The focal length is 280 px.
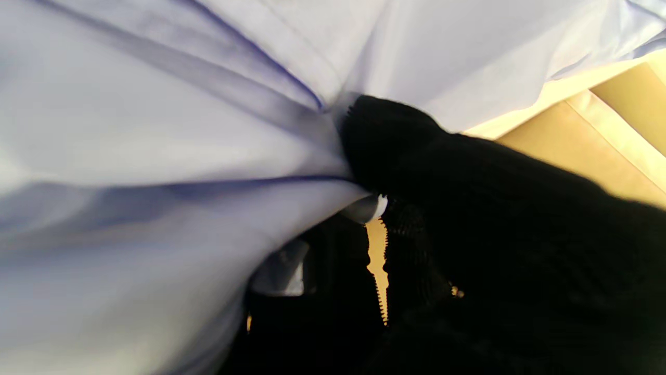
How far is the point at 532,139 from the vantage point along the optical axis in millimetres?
267

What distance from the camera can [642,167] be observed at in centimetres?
26.0

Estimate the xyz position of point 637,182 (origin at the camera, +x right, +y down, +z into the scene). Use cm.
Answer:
(27.6, -0.4, 25.5)

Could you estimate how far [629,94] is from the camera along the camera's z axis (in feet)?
0.948

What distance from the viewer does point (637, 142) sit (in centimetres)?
26.8

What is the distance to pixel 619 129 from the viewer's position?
0.271 meters

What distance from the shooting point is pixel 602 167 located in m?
0.258

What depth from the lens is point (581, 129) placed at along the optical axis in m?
0.269

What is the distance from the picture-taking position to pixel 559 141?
0.876ft

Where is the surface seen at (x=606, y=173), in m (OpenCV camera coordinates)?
(0.249, -0.012, 0.257)

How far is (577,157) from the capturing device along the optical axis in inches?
10.32
